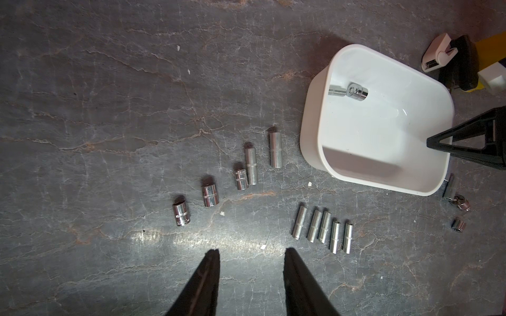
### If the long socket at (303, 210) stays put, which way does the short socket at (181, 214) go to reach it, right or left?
Right

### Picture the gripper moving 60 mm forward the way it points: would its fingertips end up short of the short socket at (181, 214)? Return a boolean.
True

